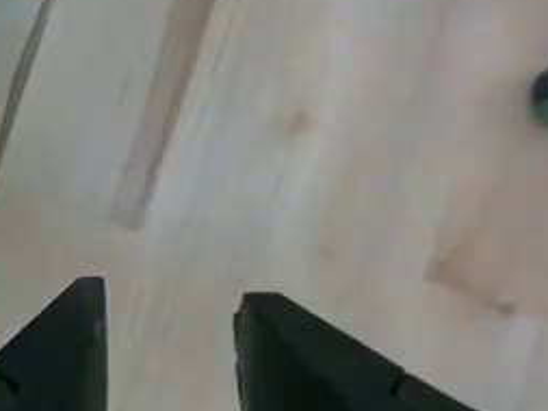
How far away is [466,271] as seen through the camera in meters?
0.23

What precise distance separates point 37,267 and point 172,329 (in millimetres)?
42

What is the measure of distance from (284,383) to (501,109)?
0.17 meters

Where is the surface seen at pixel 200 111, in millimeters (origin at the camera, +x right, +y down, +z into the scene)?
(-22, -27, 201)

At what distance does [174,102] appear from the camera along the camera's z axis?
0.20m

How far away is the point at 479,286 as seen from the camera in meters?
0.23

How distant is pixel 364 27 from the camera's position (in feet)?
0.72

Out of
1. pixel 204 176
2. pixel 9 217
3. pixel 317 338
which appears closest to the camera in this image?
pixel 317 338

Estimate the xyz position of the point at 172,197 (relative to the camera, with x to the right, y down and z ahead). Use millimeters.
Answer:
(-29, -2, 198)

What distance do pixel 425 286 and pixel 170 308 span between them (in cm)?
8.0

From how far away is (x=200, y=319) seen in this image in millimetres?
202

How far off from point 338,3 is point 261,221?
0.07 m

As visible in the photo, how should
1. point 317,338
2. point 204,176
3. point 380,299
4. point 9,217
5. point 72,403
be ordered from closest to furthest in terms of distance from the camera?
point 72,403, point 317,338, point 9,217, point 204,176, point 380,299

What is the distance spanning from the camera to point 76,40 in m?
0.19

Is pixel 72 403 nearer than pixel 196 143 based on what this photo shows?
Yes

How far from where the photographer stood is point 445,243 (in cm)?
23.1

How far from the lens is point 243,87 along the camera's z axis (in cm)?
20.6

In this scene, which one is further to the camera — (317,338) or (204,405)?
(204,405)

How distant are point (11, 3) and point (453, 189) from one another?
0.469 ft

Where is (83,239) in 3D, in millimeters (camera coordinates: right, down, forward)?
(-53, 9, 189)

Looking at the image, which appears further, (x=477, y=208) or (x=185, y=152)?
(x=477, y=208)

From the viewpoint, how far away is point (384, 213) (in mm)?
223
